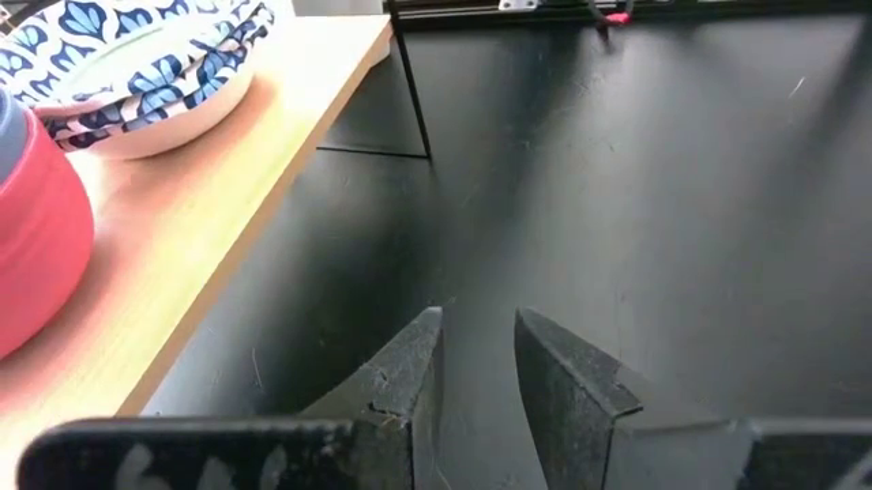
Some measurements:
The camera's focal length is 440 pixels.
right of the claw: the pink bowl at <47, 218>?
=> no
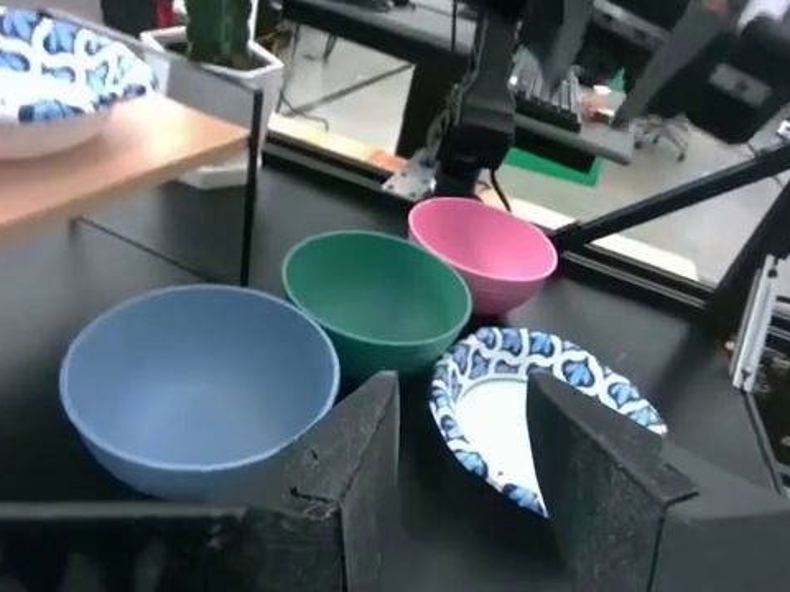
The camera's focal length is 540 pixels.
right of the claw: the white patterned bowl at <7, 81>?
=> no
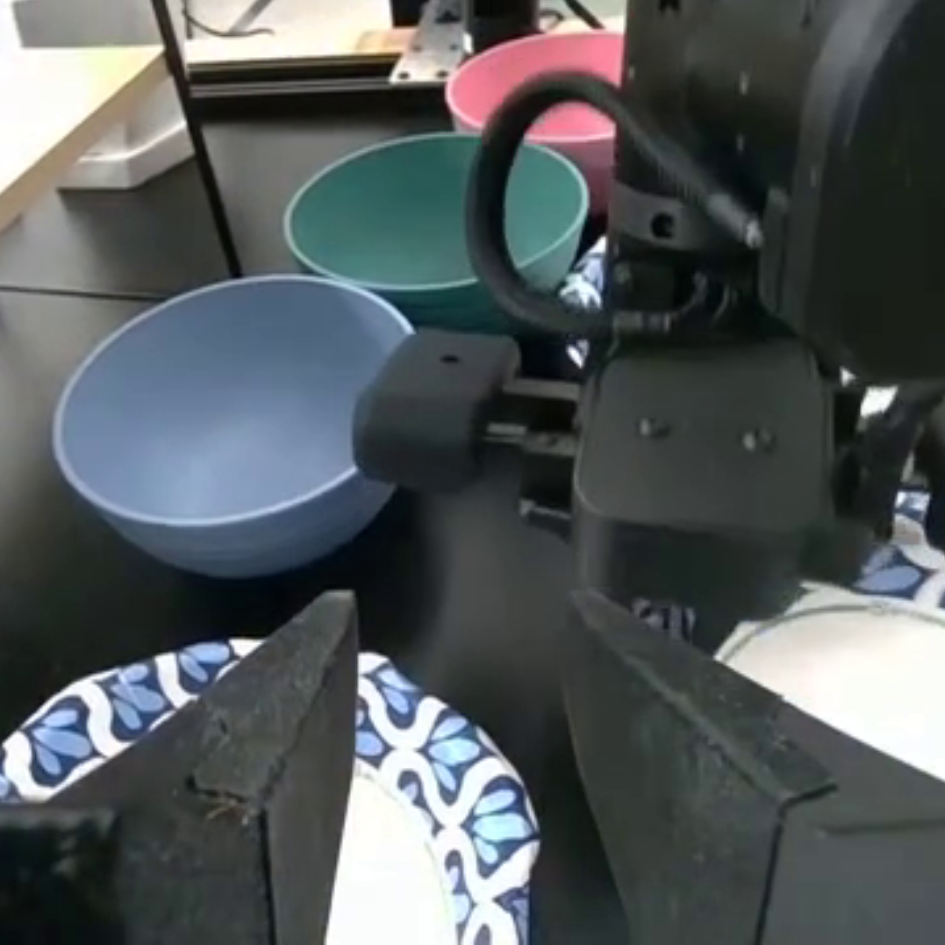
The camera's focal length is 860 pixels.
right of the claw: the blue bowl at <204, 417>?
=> no
